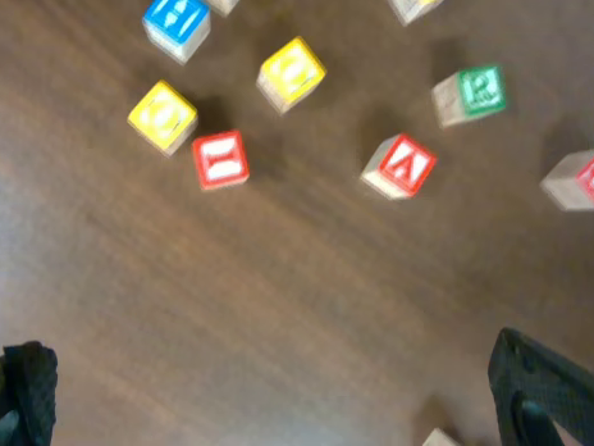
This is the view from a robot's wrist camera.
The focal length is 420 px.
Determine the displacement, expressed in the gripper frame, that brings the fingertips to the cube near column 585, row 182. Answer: Right 22.2 centimeters; down 3.1 centimeters; forward 19.2 centimeters.
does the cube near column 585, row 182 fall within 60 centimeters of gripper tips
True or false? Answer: True.
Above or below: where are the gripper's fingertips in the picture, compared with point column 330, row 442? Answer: Above.
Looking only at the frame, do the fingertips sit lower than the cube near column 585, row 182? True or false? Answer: True.
